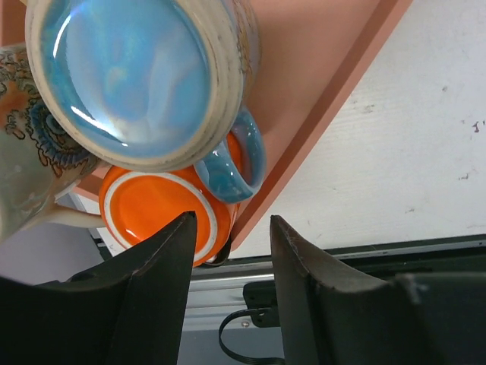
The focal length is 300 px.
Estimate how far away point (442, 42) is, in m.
0.201
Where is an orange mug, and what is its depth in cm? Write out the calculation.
Position in the image: (139, 201)
Edge pixels: (99, 191), (231, 226)
Size in pixels = sqrt((231 - 99)**2 + (226 - 191)**2) = 137 px
Real size ~ 8.0 cm
Distance from the camera = focal length * real size / size in pixels = 300 * 8.0 / 137 = 17.5 cm
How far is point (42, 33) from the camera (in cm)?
10.3
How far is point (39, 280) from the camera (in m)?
0.305
